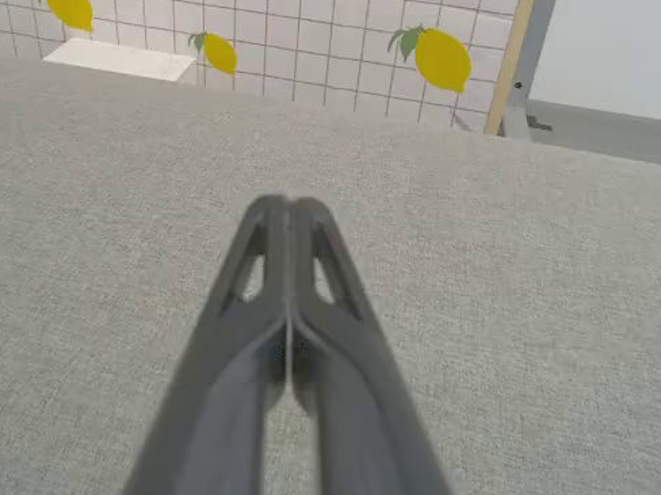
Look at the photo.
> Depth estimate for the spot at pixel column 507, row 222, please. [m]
0.385 metres.
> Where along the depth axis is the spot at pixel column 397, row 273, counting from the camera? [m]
0.337 metres.
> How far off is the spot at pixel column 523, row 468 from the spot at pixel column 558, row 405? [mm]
36 millimetres.
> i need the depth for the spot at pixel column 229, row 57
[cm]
99.8 centimetres.
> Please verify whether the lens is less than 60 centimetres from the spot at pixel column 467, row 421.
Yes.
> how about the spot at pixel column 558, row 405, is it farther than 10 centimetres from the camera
Yes.
